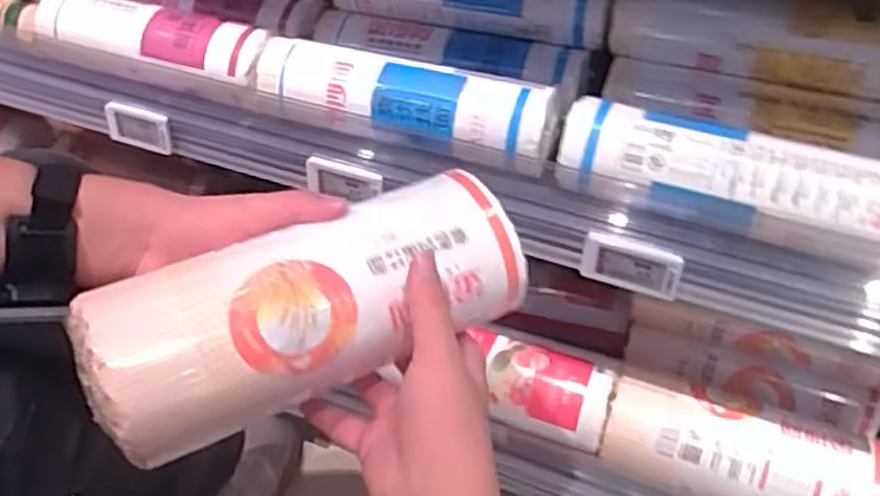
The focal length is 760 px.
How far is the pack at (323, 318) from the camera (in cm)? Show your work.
Edge pixels: (82, 388), (521, 243)
Real size ≈ 26.2 cm
Size in pixels = sqrt((521 - 82)^2 + (388 - 243)^2) = 462 px
Depth = focal length * real size / size in pixels = 760 * 26.2 / 462 = 43.1 cm
